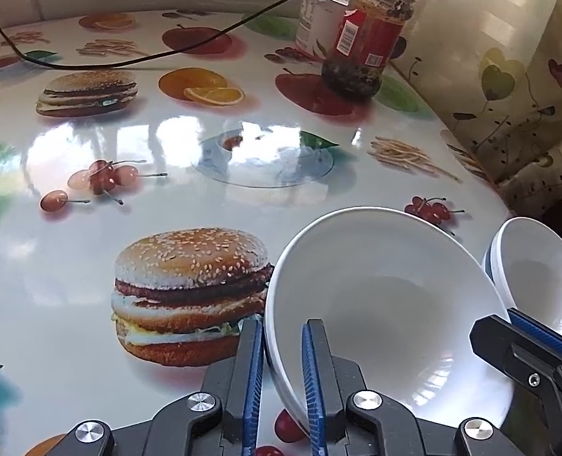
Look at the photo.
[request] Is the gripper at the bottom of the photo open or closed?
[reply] It is partly open, with a gap between its two fingers.
[request] How far from the camera would you say the point near x=370, y=26 is? [meters] Digits only.
[reply] 0.293
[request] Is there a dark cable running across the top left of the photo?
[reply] Yes, there is.
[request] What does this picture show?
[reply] Black gripper fingers are at the rim of a white bowl on a shiny table surface printed with burgers and fruit, with another white vessel to the right and a jar at the back.
